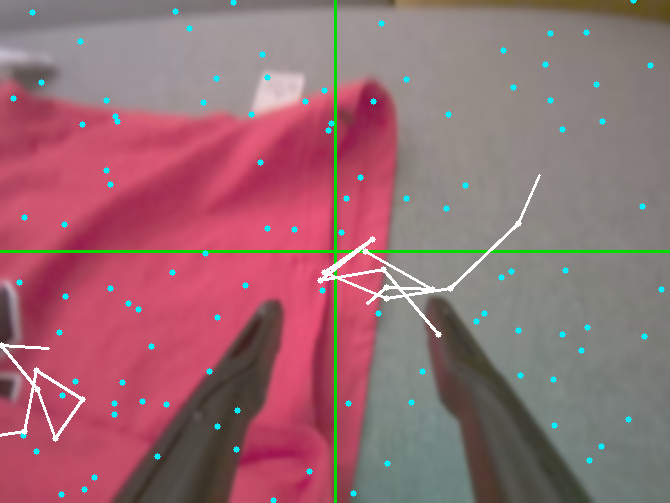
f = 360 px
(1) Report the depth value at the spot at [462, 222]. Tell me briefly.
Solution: Roughly 7.1 in.
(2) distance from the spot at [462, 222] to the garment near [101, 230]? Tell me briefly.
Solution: Somewhere around 7.0 in.
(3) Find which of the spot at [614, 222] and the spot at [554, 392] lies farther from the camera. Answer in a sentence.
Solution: That's the spot at [614, 222].
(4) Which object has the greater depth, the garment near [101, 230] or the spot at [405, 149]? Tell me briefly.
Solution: The spot at [405, 149], I'd say.
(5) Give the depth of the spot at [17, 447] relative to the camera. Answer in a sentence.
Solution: Its depth is about 5.3 in.
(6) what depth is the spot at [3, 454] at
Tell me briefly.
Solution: Close to 5.2 in.
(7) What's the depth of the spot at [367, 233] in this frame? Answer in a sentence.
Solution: I'd say 7.0 in.
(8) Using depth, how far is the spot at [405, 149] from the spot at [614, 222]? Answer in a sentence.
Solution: It's about 4.5 in.
